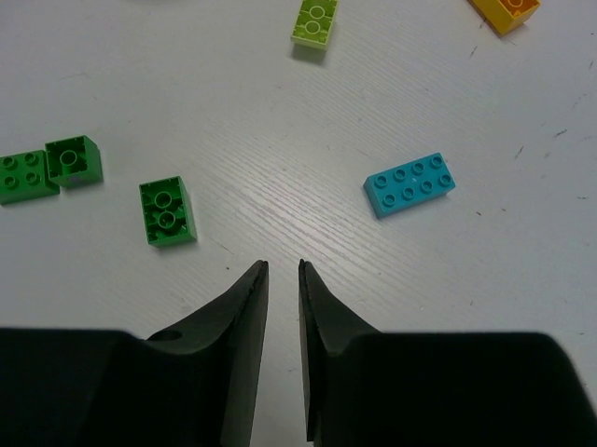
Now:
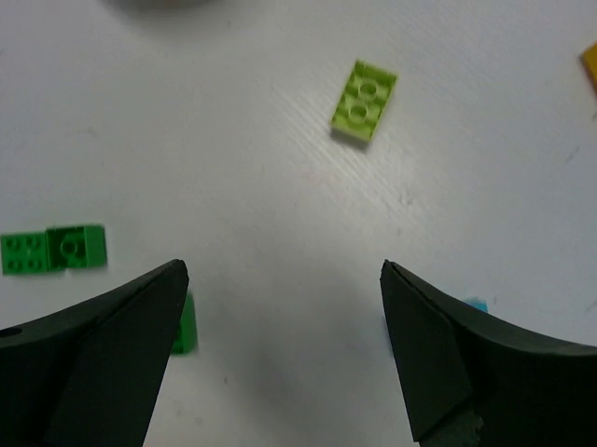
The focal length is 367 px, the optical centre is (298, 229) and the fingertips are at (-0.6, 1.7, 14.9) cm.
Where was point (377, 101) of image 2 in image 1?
[325, 18]
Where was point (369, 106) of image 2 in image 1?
[320, 22]
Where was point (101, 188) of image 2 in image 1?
[95, 116]
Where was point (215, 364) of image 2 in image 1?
[215, 255]
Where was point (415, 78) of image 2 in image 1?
[350, 13]
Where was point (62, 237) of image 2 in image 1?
[61, 151]
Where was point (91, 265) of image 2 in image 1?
[88, 183]
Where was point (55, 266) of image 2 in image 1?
[54, 176]
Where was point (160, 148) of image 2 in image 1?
[149, 80]
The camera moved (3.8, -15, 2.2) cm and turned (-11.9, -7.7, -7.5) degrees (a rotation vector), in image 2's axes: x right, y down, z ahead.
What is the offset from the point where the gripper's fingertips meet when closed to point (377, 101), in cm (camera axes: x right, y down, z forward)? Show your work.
In image 1: (325, 18)
Lens distortion: small
Without the rotation = (325, 18) rotated by (11.9, 7.7, 7.5) degrees = (423, -97)
Shift in y = -97 - 101 = -198 px
Pixels from centre = -97 - 229 = -326 px
Depth = (focal length * move down - pixels from centre * move ahead) / shift = (367 * (-15) - (-326) * 2.2) / (-198) = (-5505 - (-717.2)) / (-198) = -4787.8 / (-198) = 24.2 cm
Right of the camera = (x - centre x) * depth / focal length = (377 - 298) * 24.2 / 367 = 5.2 cm
Down from the camera = (y - centre y) * depth / focal length = (101 - 229) * 24.2 / 367 = -8.4 cm
From the fingertips = (right, down, depth) - fingertips = (5.2, -8.4, 24.2) - (-0.6, 1.7, 14.9) = (5.8, -10.1, 9.3) cm
Between the fingers? no
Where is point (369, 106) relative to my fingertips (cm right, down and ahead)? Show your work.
In image 1: (320, 22)
Lens distortion: small
Without the rotation = (320, 22) rotated by (11.9, 7.7, 7.5) degrees = (416, -91)
Shift in y = -91 - 106 = -197 px
Pixels from centre = -91 - 229 = -320 px
Depth = (focal length * move down - pixels from centre * move ahead) / shift = (367 * (-15) - (-320) * 2.2) / (-197) = (-5505 - (-704)) / (-197) = -4801 / (-197) = 24.4 cm
Right of the camera = (x - centre x) * depth / focal length = (369 - 298) * 24.4 / 367 = 4.7 cm
Down from the camera = (y - centre y) * depth / focal length = (106 - 229) * 24.4 / 367 = -8.2 cm
From the fingertips = (right, down, depth) - fingertips = (4.7, -8.2, 24.4) - (-0.6, 1.7, 14.9) = (5.3, -9.9, 9.5) cm
Between the fingers? no
